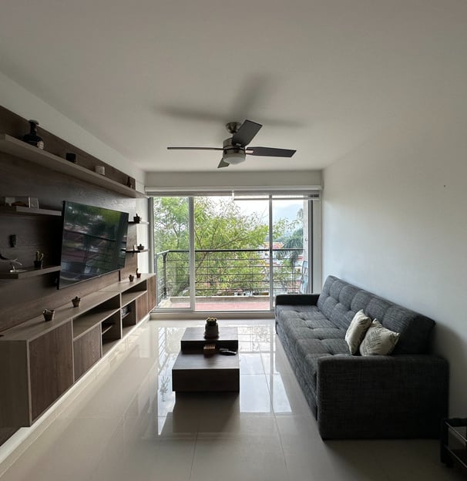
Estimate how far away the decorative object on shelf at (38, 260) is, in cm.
199.9
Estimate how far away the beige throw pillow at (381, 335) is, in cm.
211.3
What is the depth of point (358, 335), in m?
2.37
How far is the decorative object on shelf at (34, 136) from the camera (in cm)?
190.7
